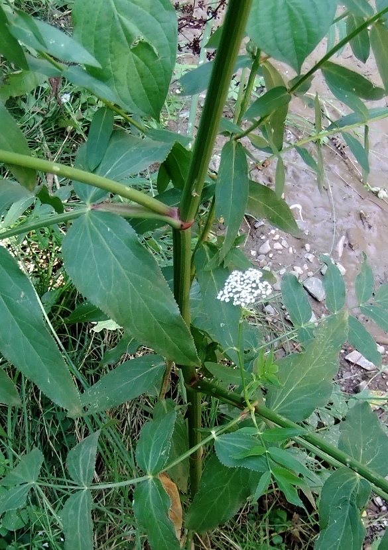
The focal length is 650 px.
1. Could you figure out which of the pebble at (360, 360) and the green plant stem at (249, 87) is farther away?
pebble
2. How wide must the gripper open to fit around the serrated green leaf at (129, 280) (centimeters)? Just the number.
4.1
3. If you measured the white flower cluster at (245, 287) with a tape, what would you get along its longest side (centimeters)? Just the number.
3.3
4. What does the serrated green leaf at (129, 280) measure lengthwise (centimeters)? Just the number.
10.3
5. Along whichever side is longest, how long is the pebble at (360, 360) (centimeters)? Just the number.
3.8
